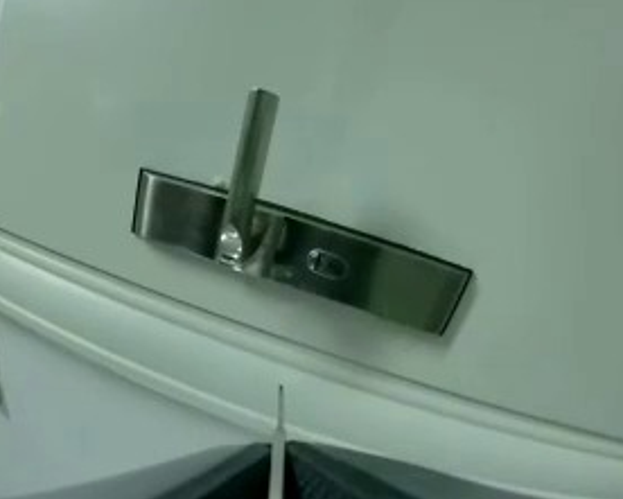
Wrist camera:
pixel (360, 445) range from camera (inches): 13.2
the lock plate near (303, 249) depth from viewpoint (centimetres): 30.4
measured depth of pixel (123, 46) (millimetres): 285
